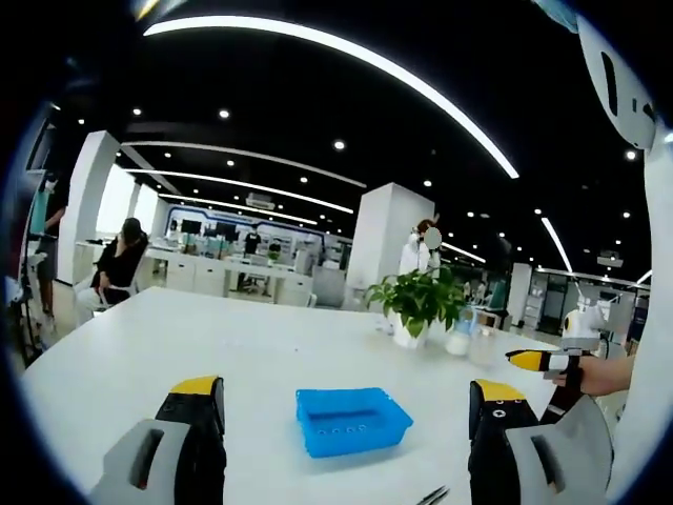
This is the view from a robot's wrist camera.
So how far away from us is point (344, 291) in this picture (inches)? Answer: The camera is 111.5 in from point (344, 291).
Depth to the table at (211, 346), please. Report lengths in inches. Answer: It's about 19.4 in away.
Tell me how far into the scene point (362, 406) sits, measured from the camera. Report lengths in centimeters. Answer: Somewhere near 37.6 cm.
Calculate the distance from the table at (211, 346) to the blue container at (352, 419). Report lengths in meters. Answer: I get 0.409 m.
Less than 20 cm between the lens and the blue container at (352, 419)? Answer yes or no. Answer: no
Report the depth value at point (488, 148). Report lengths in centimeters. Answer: About 151.1 cm from the camera.
